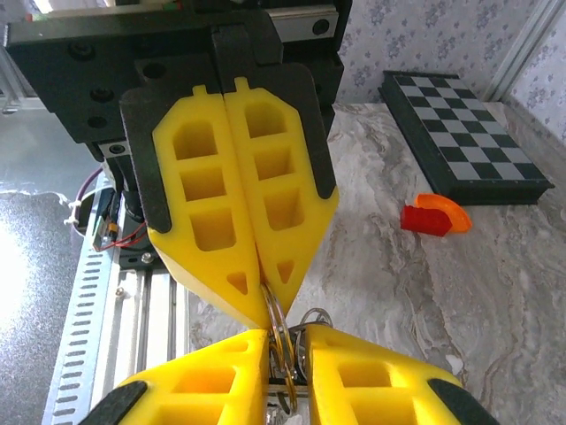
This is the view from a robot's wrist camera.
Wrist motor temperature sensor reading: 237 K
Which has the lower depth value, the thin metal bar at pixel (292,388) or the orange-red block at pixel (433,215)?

thin metal bar

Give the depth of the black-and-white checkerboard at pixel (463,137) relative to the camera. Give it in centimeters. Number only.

60.6

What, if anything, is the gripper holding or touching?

The gripper is touching thin, shiny metal rings.

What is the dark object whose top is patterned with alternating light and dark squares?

It is a chequered game board, such as a chessboard.

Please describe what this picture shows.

The picture shows yellow gripper fingers meeting around shiny metal rings above a marble-patterned surface, with a chequered board and small red and orange objects nearby.

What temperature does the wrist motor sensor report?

The wrist motor sensor reports a temperature of 237 K.

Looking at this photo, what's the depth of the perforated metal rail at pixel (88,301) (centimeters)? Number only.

39.3

